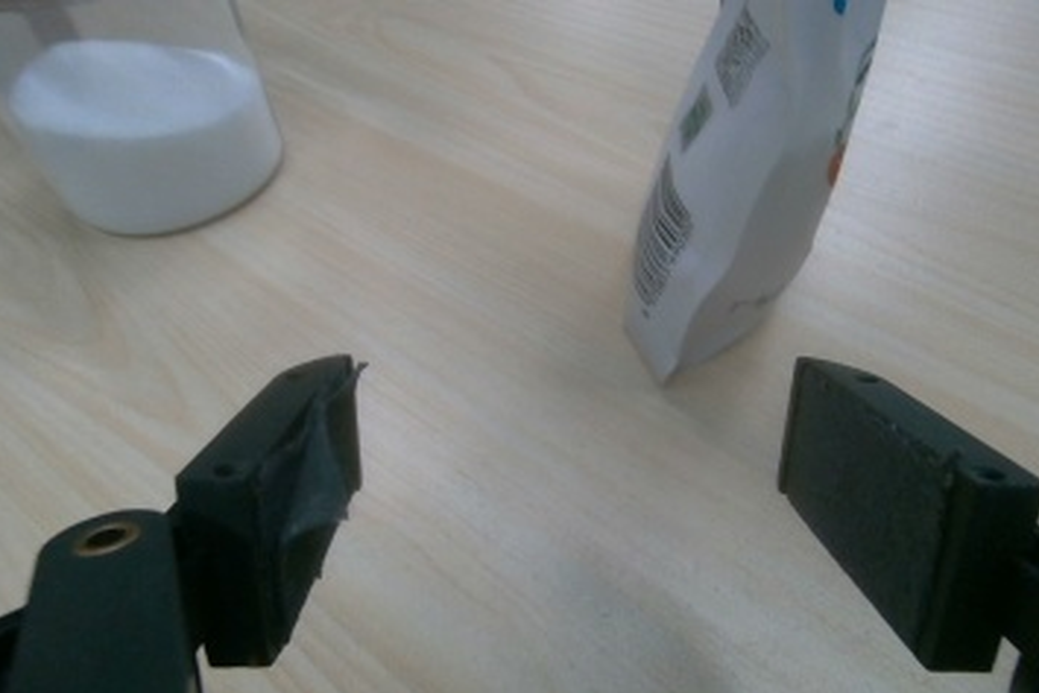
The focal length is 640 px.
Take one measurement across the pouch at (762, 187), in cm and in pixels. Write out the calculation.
Real size ~ 3.7 cm
Edge pixels: (663, 155), (824, 208)
Size in pixels = sqrt((824 - 663)**2 + (208 - 155)**2) = 169 px
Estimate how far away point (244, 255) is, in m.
0.213
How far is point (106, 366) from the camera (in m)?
0.187
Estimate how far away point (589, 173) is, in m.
0.232
